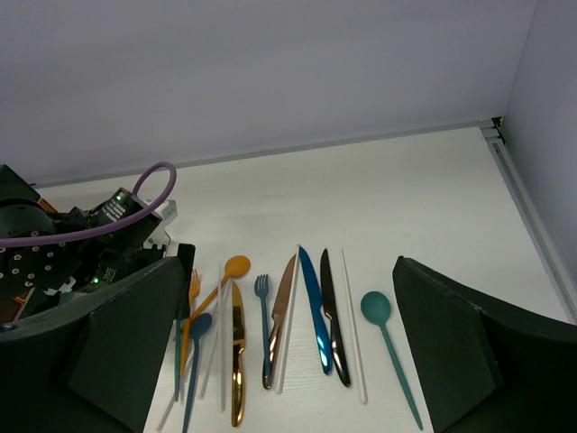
| tool tip to the gold knife at 237,299 | 44.4 cm |
| distance, fingertips to the brown knife at 281,302 | 41.8 cm |
| the blue knife at 313,289 lateral offset from the fingertips | right by 4.2 cm |
| end effector tip to the teal spoon at 375,306 distance | 39.1 cm |
| required lateral move for the blue fork | left |
| jaw tips to the blue knife at 313,289 forward along the tool axis | 19.4 cm |
